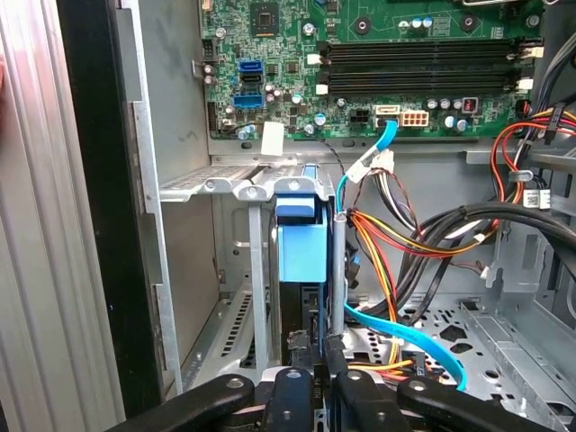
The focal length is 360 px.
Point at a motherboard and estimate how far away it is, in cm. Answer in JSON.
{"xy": [327, 67], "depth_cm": 26.1}
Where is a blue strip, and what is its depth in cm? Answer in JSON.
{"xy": [425, 342], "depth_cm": 19.0}
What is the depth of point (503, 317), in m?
0.30
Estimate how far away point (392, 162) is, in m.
0.28
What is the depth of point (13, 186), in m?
0.33
